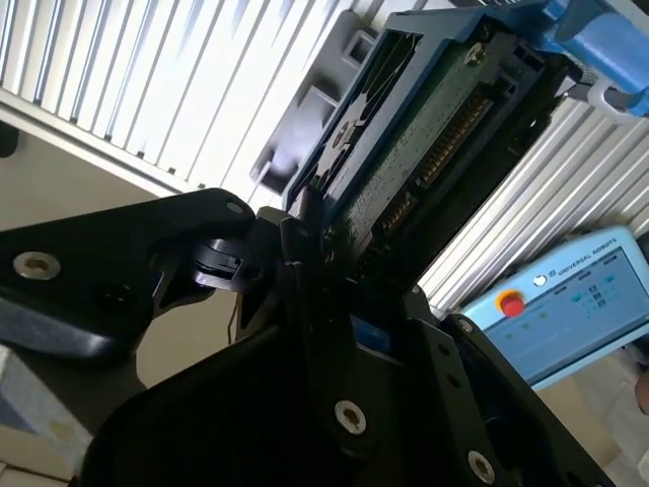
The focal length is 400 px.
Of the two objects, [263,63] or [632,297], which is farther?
[632,297]

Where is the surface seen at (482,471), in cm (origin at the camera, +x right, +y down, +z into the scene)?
(2.7, 3.9, 6.8)

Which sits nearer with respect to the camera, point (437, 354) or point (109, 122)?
point (437, 354)

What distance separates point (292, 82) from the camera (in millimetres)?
447

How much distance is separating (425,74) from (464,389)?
86mm

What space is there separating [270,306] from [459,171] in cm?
5.9

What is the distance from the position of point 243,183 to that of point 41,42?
0.261 m

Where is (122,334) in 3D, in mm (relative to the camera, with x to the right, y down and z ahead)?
(-33, 15, 66)

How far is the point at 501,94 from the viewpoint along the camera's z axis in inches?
3.73

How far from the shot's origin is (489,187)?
0.102m

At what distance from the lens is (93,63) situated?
439 millimetres

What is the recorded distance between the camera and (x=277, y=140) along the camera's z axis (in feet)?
1.550

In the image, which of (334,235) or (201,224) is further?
(334,235)

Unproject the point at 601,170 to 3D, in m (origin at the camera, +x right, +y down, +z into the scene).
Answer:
(0.349, -0.088, 0.498)

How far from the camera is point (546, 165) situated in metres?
0.494

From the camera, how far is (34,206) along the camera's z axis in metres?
1.429

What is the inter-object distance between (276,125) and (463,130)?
1.302 ft

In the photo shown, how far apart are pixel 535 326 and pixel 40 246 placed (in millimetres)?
629

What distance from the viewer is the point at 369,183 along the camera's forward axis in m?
0.126

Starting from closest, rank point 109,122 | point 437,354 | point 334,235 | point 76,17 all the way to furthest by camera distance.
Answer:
point 437,354
point 334,235
point 76,17
point 109,122

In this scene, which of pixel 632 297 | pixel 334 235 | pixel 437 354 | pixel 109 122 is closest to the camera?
pixel 437 354

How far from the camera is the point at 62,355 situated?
65 mm

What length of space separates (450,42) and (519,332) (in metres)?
0.563
